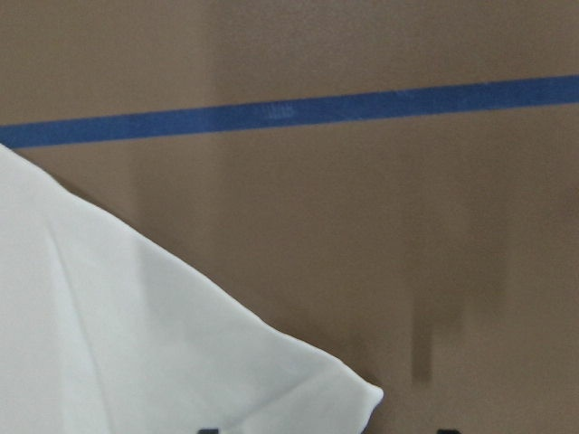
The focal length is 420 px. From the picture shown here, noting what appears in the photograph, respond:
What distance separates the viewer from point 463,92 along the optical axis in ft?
0.514

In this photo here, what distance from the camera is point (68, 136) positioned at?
0.567ft

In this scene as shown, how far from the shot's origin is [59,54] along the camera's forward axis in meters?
0.169

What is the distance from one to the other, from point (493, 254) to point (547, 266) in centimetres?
2.1

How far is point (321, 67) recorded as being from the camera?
160 mm

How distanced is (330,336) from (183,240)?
0.239 feet

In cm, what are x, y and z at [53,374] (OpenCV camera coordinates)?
(-10.5, 7.0, 18.4)

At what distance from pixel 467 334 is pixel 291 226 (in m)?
0.083

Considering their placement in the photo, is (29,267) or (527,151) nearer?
(527,151)

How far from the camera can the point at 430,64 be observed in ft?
0.514

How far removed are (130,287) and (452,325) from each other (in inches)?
5.25

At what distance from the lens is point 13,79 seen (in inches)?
6.77

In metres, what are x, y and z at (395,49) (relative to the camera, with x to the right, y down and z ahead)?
(0.039, -0.063, 0.157)

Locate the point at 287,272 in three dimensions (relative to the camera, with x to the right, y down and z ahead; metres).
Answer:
(-0.001, 0.023, 0.171)

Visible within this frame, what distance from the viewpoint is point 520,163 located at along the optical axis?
158 millimetres

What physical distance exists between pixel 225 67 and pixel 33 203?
3.90 inches

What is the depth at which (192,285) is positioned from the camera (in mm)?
173

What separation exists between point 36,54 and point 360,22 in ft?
0.429

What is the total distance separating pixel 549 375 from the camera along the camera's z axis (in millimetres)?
166
